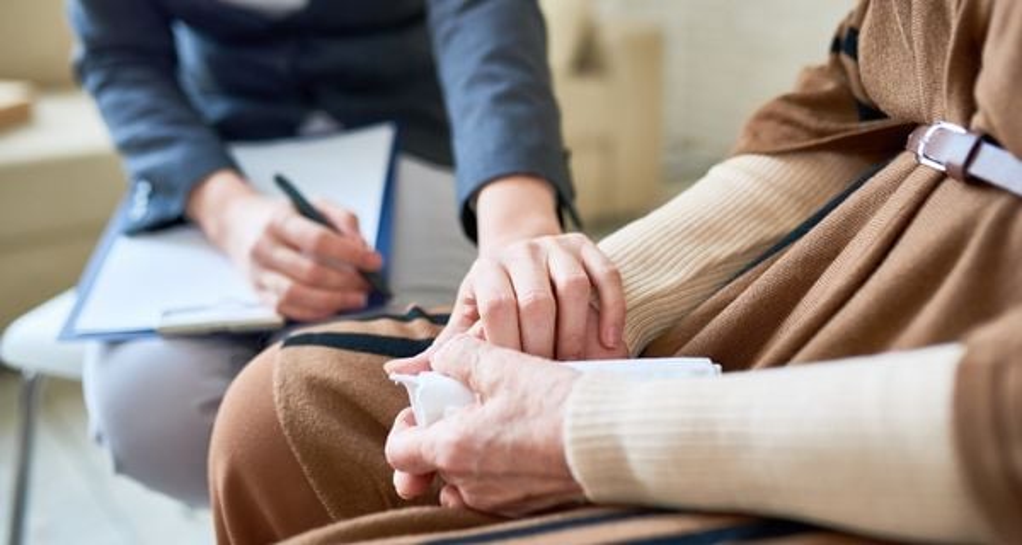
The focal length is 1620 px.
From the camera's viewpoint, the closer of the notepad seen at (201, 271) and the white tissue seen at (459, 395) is the white tissue.
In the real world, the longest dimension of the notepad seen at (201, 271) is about 0.30 meters.
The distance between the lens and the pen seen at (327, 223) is 1.23 meters.
